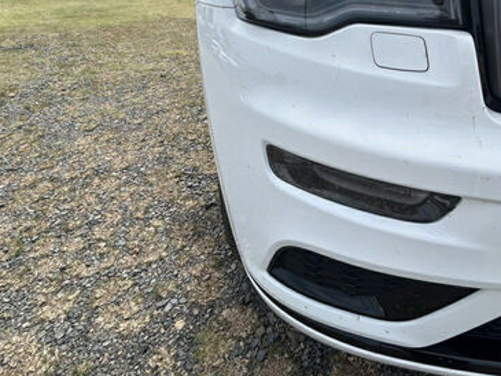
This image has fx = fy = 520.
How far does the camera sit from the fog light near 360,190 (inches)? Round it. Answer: It's 35 inches away.
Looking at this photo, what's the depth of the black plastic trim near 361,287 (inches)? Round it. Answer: 38 inches from the camera.
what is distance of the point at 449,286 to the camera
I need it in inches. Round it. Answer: Looks like 35 inches.
